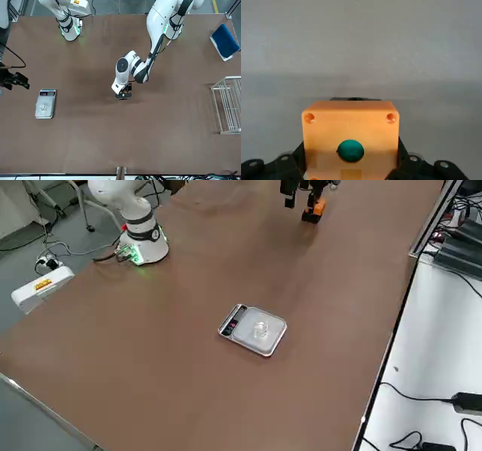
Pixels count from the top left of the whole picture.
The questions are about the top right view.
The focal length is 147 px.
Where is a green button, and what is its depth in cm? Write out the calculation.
Position in the image: (350, 150)
Edge pixels: (336, 150), (364, 150)
Apparent span = 364 - 336 = 28 px
Physical span ≈ 2.2 cm
Distance from the camera = focal length × physical span / apparent span = 147 × 2.2 / 28 = 11.6 cm
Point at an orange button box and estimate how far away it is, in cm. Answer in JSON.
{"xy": [350, 136], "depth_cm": 11.6}
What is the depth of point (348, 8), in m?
0.179
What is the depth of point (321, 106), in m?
0.126
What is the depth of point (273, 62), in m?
0.188
